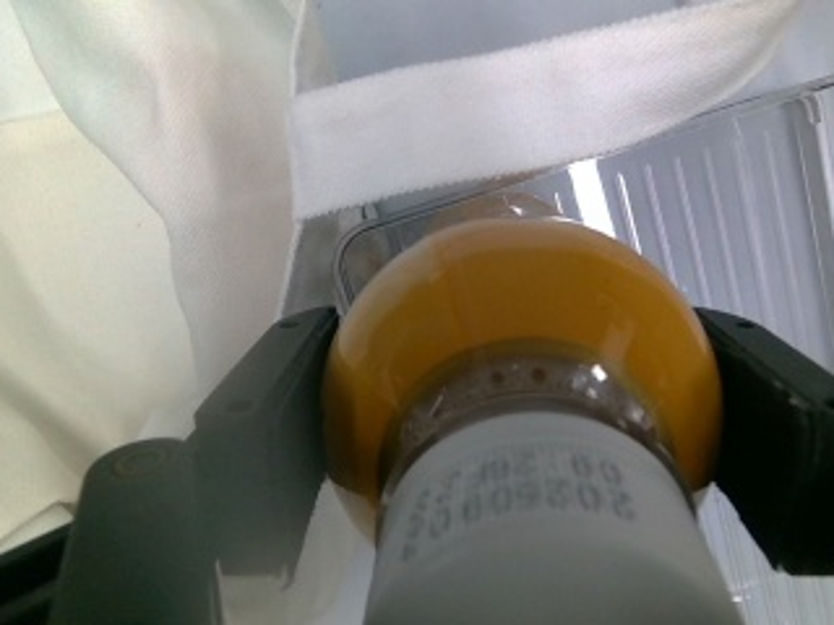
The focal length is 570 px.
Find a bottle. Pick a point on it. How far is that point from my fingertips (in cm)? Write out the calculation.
Where the fingertips would meet: pixel (505, 345), depth ≈ 11.2 cm
Bottle: pixel (525, 397), depth ≈ 6.7 cm
Ahead = object depth − fingertip depth = 6.7 − 11.2 = -4.5 cm
Right of the fingertips ≈ -0.1 cm
Down from the fingertips ≈ 0.4 cm
Total distance = √(ahead² + right² + down²) = √((-4.5)² + (-0.1)² + 0.4²) = 4.5 cm
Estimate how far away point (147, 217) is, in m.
0.205
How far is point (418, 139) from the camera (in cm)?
10.9
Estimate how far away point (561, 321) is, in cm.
7.3
